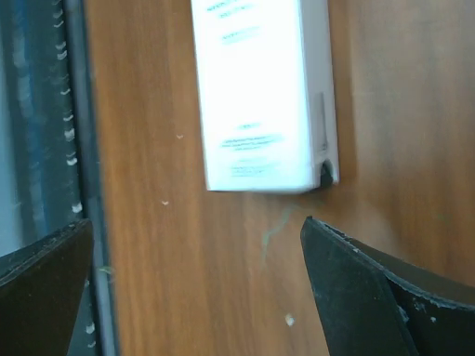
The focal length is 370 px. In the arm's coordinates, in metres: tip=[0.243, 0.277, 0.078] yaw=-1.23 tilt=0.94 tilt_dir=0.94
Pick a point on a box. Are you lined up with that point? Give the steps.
Box: pixel (259, 4)
Where the gripper would land if lowered vertically: (278, 198)
Gap right in the image ≈ 0.007 m, ignoring height (the point only appears left of the landing spot because of the viewpoint)
Gap up in the image ≈ 0.094 m
Image right, in the arm's axes = (cos(yaw), sin(yaw)) = (cos(-1.23), sin(-1.23)) = (0.334, -0.942)
Image up, in the arm's axes = (-sin(yaw), cos(yaw)) = (0.942, 0.334)
Move = gap right * image right + gap up * image up = 0.007 * (0.334, -0.942) + 0.094 * (0.942, 0.334) = (0.091, 0.025) m
New position = tip + move = (0.243, 0.277) + (0.091, 0.025) = (0.334, 0.302) m
Distance to move = sqrt(0.091^2 + 0.025^2) = 0.094 m
Lined up (within 0.02 m)? 0.094 >= 0.02, so no
